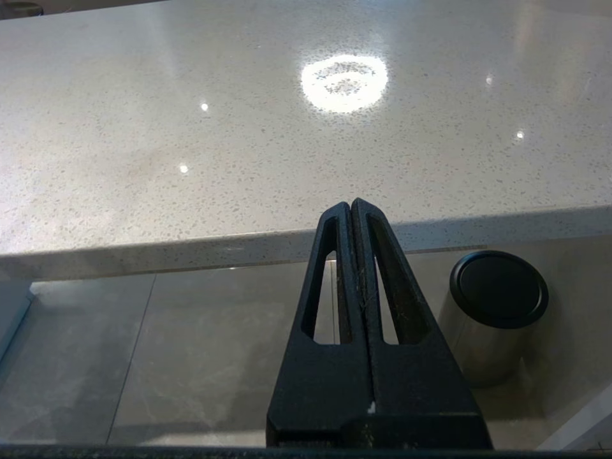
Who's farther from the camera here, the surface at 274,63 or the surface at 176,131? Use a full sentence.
Ranking the surface at 274,63 and the surface at 176,131 by depth, the farther comes out as the surface at 274,63.

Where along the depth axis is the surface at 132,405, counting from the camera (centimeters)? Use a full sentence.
The surface at 132,405 has a depth from the camera of 109.8 cm.

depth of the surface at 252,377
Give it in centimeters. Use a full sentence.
From where the picture was taken, the surface at 252,377 is about 111.0 cm away.

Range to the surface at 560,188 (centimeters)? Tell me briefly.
The surface at 560,188 is at a depth of 33.1 cm.

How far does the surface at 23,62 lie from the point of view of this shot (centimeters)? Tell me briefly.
The scene depth at the surface at 23,62 is 64.2 cm.

